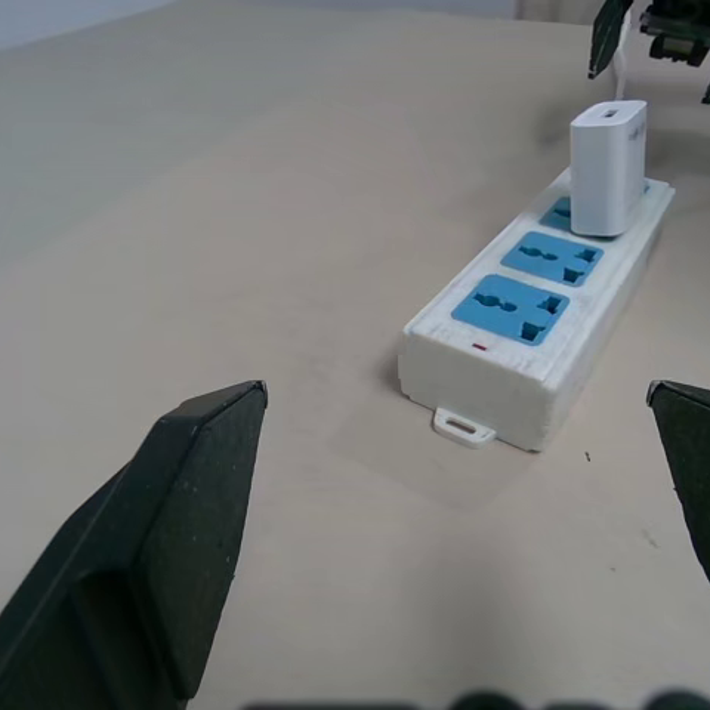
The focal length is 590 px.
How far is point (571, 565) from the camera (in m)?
0.16
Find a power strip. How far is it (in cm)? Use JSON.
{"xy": [500, 351], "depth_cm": 18.6}
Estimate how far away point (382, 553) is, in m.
0.17
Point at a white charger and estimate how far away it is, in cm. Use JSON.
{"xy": [610, 133], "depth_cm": 21.8}
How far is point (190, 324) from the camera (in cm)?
24.6
